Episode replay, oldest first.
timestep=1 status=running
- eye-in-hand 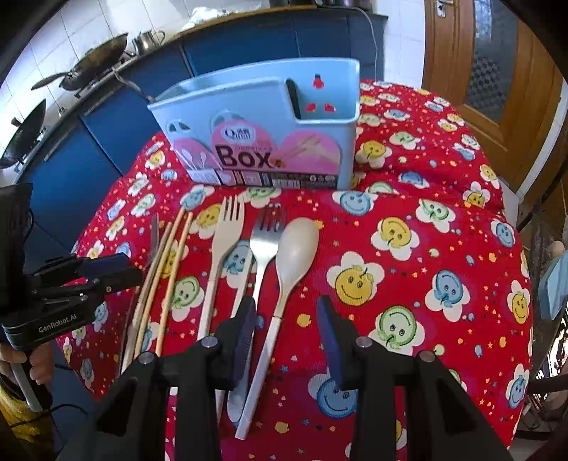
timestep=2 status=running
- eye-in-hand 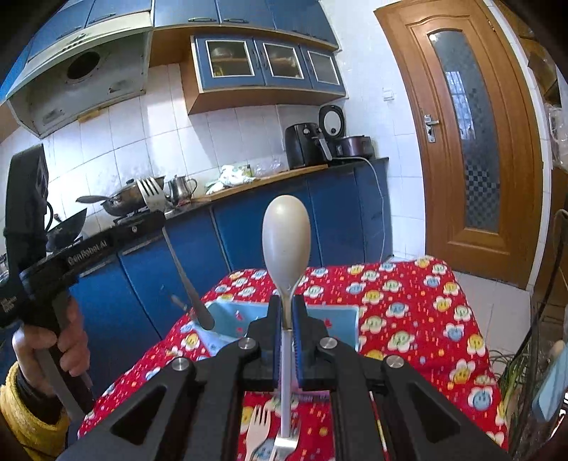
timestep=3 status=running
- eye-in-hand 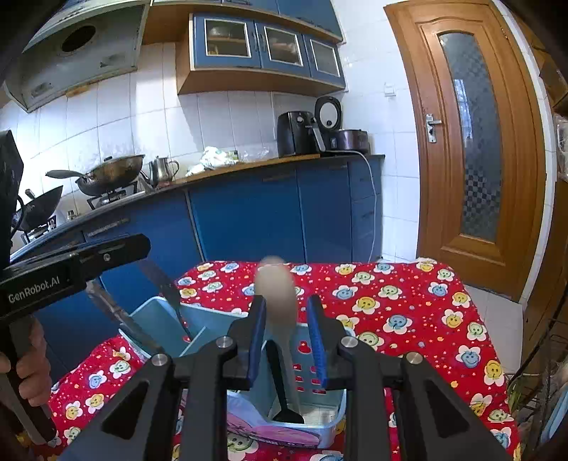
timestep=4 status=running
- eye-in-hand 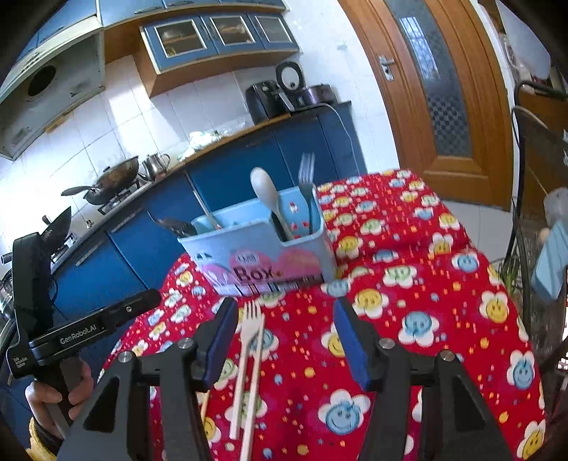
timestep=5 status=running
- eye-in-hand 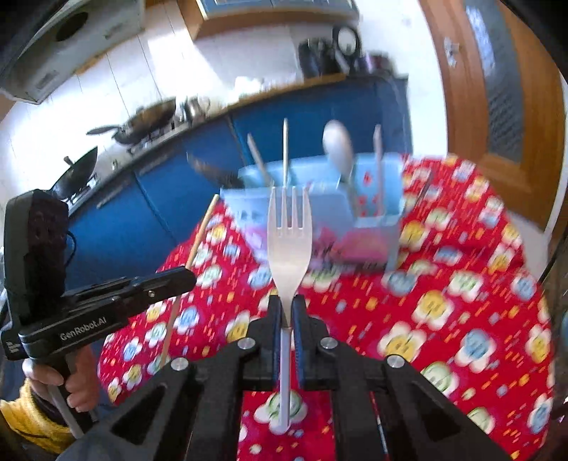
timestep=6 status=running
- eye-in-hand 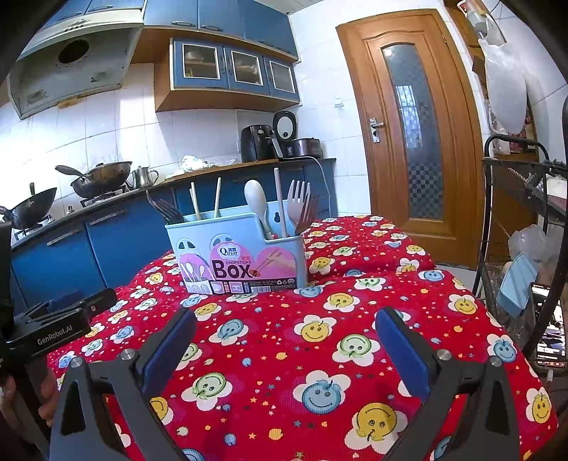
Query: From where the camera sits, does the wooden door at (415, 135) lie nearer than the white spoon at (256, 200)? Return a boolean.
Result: false
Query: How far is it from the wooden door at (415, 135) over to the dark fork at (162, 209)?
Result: The distance is about 149 centimetres.
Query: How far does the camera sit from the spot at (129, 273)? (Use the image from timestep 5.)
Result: Somewhere near 68 centimetres.
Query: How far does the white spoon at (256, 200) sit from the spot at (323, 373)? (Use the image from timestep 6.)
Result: Estimated: 23 centimetres.
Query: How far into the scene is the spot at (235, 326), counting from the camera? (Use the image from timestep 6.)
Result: Roughly 22 centimetres from the viewpoint.
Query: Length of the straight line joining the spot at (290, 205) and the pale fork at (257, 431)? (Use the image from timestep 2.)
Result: Around 24 centimetres.
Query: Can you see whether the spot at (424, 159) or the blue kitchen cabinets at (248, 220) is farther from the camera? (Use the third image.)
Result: The farther one is the spot at (424, 159).
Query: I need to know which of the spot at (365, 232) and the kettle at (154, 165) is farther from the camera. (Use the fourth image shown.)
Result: The more distant is the kettle at (154, 165).
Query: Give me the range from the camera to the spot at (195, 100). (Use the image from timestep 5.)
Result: Close to 86 centimetres.
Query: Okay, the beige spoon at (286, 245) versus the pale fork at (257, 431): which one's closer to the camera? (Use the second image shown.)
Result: The beige spoon is the nearer one.
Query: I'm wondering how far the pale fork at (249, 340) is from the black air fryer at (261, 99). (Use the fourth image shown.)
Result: Around 131 centimetres.
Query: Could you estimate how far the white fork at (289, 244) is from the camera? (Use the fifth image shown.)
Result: Close to 13 centimetres.
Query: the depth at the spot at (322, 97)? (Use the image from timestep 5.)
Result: Approximately 79 centimetres.
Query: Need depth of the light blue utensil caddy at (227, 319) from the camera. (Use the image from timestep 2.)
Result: 29 centimetres from the camera.
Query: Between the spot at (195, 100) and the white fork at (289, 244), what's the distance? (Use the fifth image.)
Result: It comes to 114 centimetres.
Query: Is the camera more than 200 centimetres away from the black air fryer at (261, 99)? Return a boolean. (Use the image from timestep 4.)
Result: false
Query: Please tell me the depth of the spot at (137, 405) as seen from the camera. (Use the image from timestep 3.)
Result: Depth: 5 centimetres.
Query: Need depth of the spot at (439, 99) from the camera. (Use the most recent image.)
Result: Its depth is about 88 centimetres.
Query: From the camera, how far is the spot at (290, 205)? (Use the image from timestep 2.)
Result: Depth: 12 centimetres.
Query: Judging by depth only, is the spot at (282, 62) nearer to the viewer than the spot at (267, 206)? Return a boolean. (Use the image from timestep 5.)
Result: false
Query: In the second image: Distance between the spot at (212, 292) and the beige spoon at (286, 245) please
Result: Close to 46 centimetres.
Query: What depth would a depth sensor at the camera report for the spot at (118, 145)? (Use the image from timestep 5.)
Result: Roughly 81 centimetres from the viewpoint.
